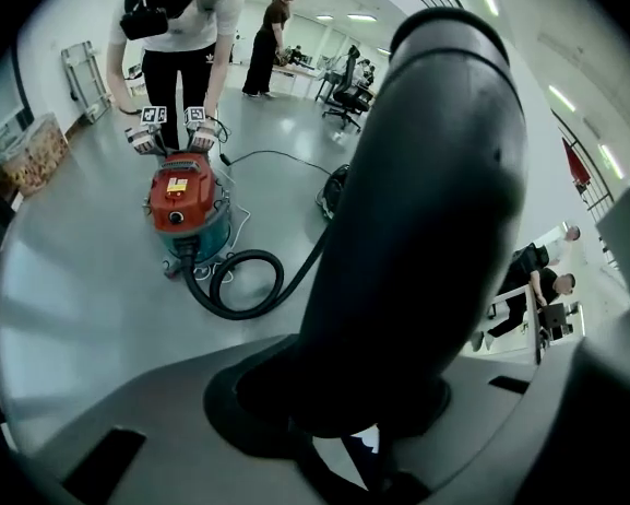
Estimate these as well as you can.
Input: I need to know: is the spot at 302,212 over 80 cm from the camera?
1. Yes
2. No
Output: 1
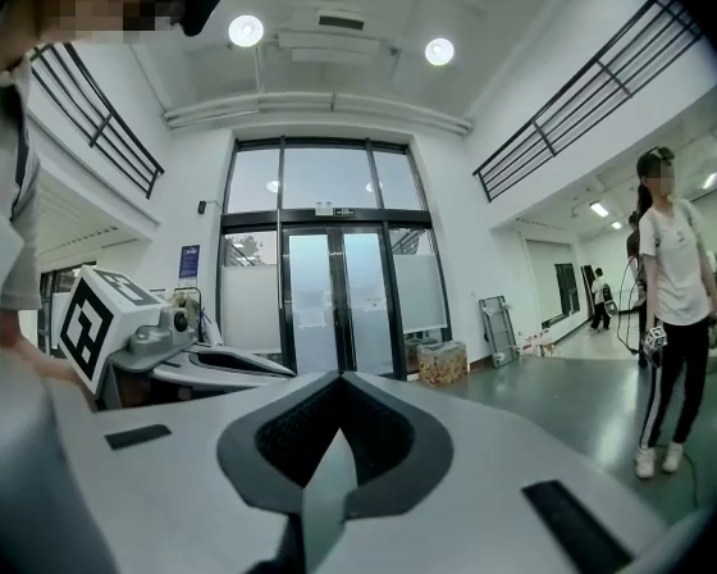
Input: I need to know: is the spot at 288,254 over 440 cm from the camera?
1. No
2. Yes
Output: 1
